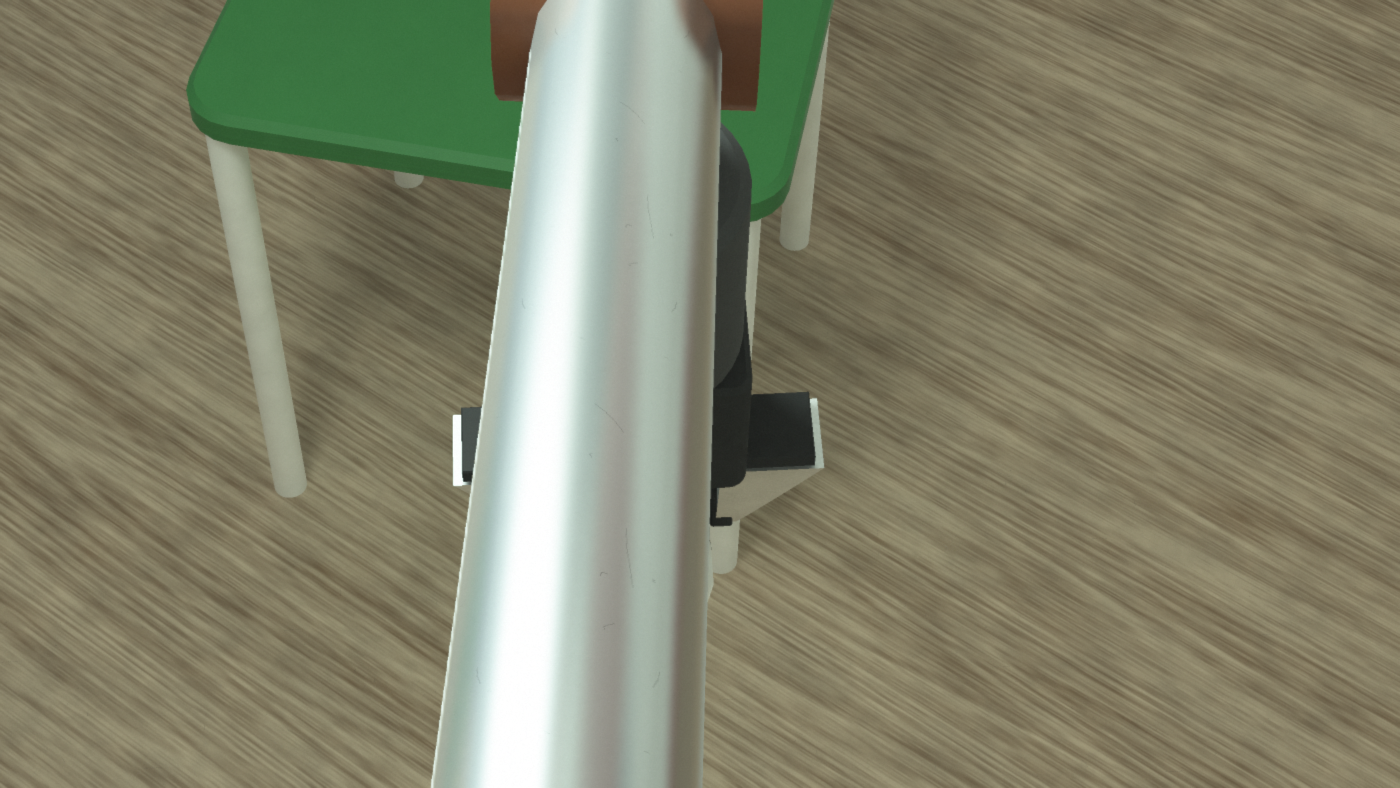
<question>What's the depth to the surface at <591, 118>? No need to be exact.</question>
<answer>43 cm</answer>
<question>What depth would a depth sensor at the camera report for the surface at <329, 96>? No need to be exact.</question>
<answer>162 cm</answer>
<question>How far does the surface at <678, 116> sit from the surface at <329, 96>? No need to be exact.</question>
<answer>122 cm</answer>
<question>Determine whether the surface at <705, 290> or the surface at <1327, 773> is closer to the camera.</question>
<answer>the surface at <705, 290></answer>
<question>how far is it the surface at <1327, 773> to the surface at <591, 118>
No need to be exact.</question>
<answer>153 cm</answer>
